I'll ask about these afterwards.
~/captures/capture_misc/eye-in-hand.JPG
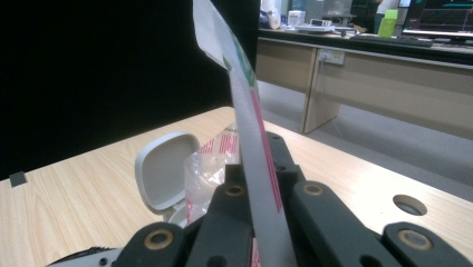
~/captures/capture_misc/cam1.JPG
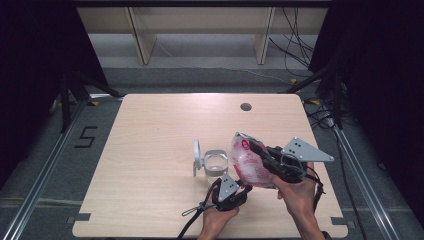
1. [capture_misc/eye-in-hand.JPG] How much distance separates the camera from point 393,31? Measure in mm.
1678 millimetres
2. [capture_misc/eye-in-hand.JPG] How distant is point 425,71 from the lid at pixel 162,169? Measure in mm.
1615 millimetres
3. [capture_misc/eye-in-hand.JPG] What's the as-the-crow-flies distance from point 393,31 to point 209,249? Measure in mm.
2098 millimetres
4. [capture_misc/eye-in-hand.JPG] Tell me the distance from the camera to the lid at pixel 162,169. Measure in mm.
240 millimetres
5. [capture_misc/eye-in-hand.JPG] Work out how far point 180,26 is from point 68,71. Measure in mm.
435 millimetres
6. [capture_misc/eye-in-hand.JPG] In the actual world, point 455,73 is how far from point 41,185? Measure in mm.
1761 millimetres
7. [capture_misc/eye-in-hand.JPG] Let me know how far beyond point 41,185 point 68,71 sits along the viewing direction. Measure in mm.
280 millimetres
